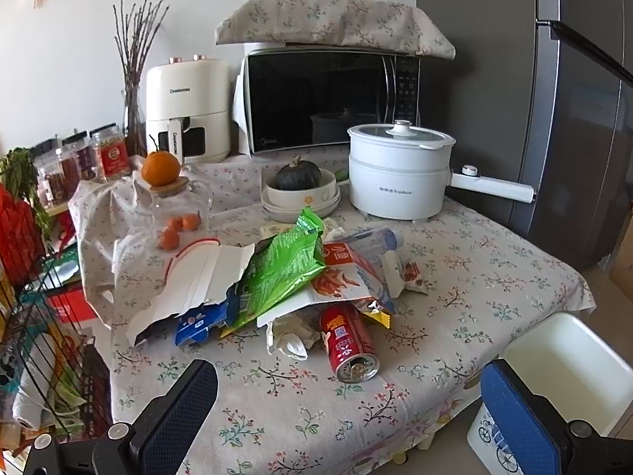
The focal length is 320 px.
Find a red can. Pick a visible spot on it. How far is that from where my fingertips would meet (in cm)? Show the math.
Where the fingertips would meet: at (351, 354), depth ~ 13.1 cm
Red can: at (351, 344), depth ~ 32.0 cm
Forward = object depth - fingertip depth = 32.0 - 13.1 = 18.9 cm
Right of the fingertips ~ -0.1 cm
Down from the fingertips ~ 4.0 cm
Straight-line distance = sqrt(forward**2 + right**2 + down**2) = sqrt(18.9**2 + (-0.1)**2 + 4.0**2) = 19.3 cm
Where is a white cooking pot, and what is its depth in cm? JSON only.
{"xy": [394, 171], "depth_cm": 59.5}
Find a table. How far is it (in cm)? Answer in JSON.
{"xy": [490, 284], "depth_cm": 48.9}
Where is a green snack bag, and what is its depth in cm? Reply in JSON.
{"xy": [278, 268], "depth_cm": 39.6}
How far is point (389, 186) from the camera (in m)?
0.616
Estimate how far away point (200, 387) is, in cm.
9.4
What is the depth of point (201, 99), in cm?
64.0
